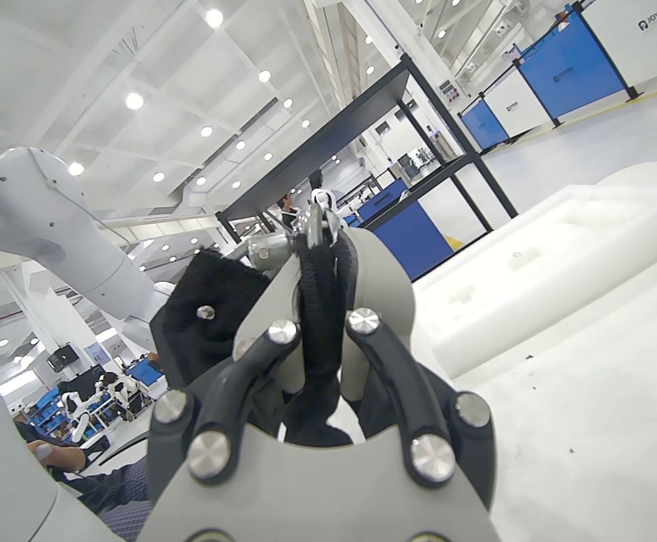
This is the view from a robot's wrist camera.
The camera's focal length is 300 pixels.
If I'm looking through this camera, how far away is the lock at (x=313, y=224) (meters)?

0.11 m.

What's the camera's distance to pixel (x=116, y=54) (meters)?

3.44 m.

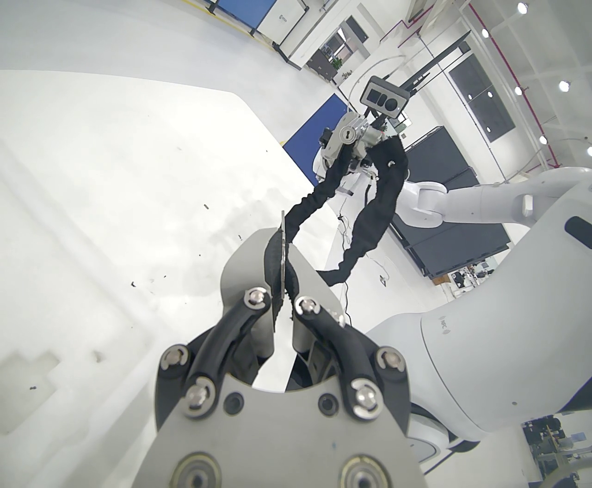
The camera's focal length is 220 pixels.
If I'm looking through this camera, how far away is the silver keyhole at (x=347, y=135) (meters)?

0.27 m.

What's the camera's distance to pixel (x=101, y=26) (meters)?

1.33 m.

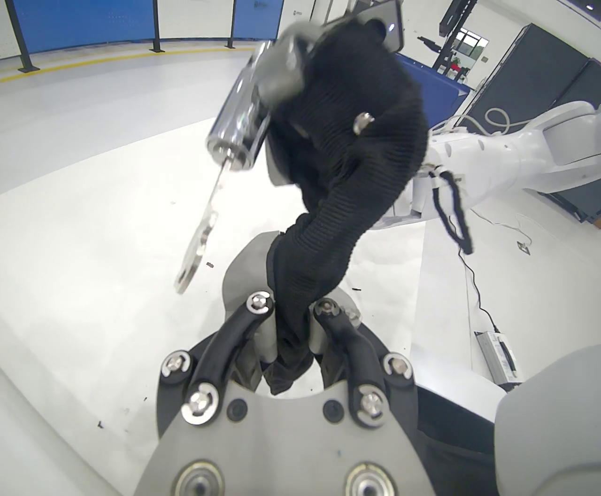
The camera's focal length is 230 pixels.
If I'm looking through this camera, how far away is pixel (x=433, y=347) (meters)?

1.05 m.

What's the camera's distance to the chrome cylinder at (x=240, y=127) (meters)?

0.07 m.

